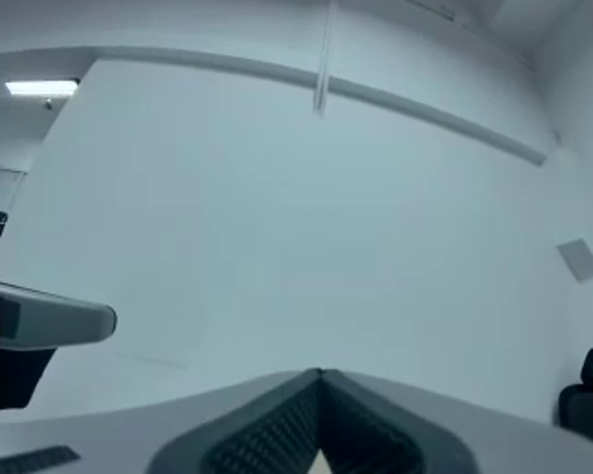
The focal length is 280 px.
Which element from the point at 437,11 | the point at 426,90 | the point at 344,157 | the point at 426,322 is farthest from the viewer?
the point at 437,11

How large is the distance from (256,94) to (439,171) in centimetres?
82.6

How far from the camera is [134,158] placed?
2.927 feet

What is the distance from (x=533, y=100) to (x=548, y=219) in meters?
0.89

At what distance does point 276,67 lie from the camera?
3.447ft

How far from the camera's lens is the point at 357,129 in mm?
1056

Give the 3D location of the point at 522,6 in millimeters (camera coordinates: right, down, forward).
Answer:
(1514, -1610, 1189)

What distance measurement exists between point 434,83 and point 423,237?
0.83 meters

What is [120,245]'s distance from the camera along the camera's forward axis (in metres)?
0.80

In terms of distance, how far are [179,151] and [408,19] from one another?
1.54 m

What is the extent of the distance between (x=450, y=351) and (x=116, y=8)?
2185 mm

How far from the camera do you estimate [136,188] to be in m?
0.86

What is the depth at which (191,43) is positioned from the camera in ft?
3.36

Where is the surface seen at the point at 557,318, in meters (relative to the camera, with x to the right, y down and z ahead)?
(1.167, 0.381, 0.911)

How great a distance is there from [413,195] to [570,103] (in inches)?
54.82

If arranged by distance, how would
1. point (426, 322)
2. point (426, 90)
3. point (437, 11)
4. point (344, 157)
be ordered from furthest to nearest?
point (437, 11)
point (426, 90)
point (344, 157)
point (426, 322)

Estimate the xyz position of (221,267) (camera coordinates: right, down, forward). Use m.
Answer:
(-0.226, 0.091, 0.820)

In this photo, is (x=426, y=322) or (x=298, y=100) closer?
(x=426, y=322)

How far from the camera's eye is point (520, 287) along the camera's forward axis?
0.93 metres

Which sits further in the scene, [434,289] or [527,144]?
[527,144]

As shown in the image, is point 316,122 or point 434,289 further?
point 316,122

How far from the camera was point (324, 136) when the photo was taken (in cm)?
102.1

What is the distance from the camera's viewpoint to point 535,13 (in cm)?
118.8
